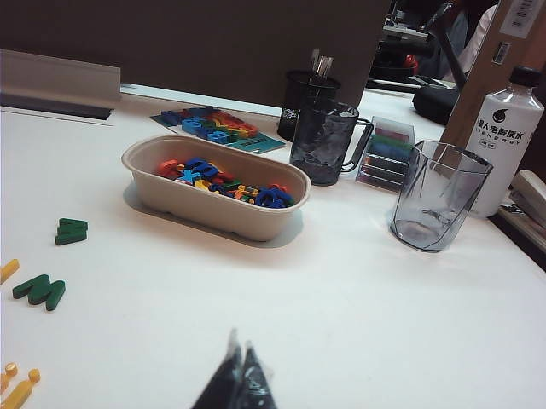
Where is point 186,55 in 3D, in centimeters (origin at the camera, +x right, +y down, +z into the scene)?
(-15.4, -24.8, 65.4)

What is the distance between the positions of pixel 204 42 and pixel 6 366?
55.7 centimetres

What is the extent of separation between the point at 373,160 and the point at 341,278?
0.771ft

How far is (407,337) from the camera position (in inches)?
12.27

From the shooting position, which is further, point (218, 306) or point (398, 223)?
point (398, 223)

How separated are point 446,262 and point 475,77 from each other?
32.3cm

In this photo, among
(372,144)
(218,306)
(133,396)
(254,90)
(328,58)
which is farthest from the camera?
(254,90)

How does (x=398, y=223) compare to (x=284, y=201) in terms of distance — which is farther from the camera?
(x=398, y=223)

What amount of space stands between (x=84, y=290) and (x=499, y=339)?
1.106 ft

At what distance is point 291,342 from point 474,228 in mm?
329

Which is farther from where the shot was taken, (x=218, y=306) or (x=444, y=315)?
(x=444, y=315)

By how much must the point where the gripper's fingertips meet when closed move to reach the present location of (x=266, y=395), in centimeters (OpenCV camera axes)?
(0.2, 8.2, 14.6)

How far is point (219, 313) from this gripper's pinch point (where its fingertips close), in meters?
0.207

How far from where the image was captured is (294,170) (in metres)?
0.429

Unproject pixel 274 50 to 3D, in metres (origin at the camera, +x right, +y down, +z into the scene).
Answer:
(-0.006, -0.261, 0.664)

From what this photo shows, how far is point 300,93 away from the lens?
0.607 m

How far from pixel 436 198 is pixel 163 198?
0.274 m

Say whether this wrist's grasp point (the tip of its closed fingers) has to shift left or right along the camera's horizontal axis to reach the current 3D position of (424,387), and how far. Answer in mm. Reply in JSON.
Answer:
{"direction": "right", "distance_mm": 112}

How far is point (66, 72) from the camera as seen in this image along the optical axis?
1.993 ft

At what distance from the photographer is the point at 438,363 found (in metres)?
0.295

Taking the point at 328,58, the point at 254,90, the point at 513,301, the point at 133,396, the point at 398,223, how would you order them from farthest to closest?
the point at 254,90 → the point at 328,58 → the point at 398,223 → the point at 513,301 → the point at 133,396

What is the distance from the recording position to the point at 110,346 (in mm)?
254

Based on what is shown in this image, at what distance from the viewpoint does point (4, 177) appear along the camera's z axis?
0.394 m

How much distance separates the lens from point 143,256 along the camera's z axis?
334 millimetres

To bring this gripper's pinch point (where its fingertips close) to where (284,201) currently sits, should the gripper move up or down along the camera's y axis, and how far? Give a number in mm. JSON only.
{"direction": "up", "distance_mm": 39}

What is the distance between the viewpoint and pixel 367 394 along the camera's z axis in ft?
0.851

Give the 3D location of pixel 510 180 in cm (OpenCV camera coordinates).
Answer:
(30.0, -3.0, 50.4)
